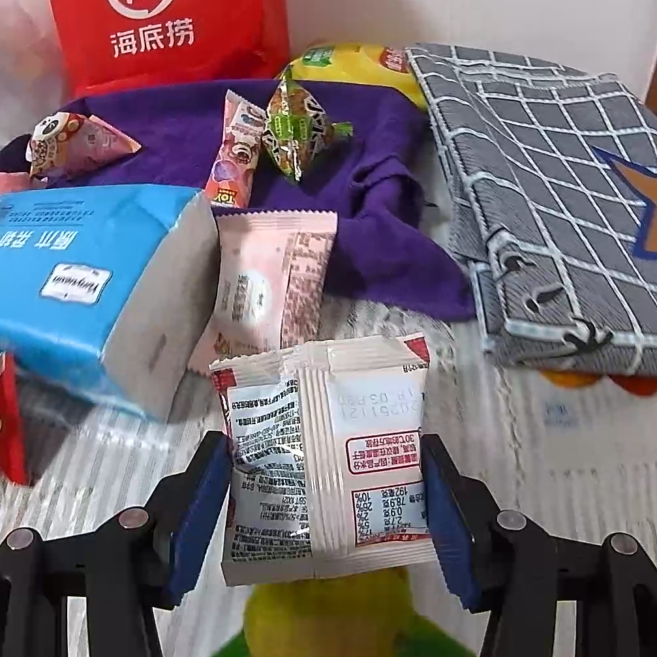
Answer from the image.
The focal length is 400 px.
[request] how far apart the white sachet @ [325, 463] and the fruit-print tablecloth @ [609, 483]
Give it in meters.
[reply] about 0.124 m
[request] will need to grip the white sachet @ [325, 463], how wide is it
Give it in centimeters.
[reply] about 5.3 cm
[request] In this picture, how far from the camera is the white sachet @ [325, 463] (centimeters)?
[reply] about 10.4 cm
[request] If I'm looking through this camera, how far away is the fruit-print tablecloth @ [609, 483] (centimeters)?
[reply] about 12.9 cm
